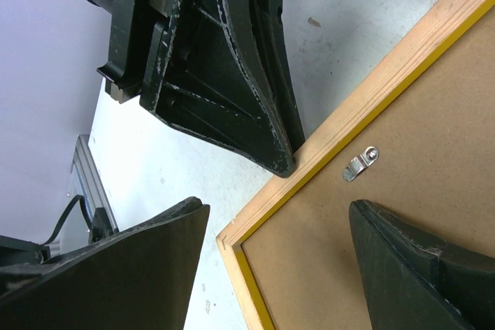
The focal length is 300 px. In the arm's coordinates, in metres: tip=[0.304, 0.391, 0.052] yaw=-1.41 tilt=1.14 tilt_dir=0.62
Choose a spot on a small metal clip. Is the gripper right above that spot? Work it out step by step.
Small metal clip: at (367, 157)
Where the gripper would land: (317, 202)
Error right in the picture ≈ 0.032 m
Error up in the picture ≈ 0.023 m
Picture right, in the arm's axes = (cos(yaw), sin(yaw)) = (cos(-1.41), sin(-1.41)) = (0.160, -0.987)
Picture up, in the arm's axes = (-sin(yaw), cos(yaw)) = (0.987, 0.160)
Move = error right × picture right + error up × picture up = 0.032 × (0.160, -0.987) + 0.023 × (0.987, 0.160) = (0.028, -0.028) m
Goal = tip + move = (0.304, 0.391) + (0.028, -0.028) = (0.332, 0.363) m
Length of the move = √(0.028² + (-0.028)²) = 0.040 m
Lined up (within 0.02 m)? 0.040 ≥ 0.02, so no
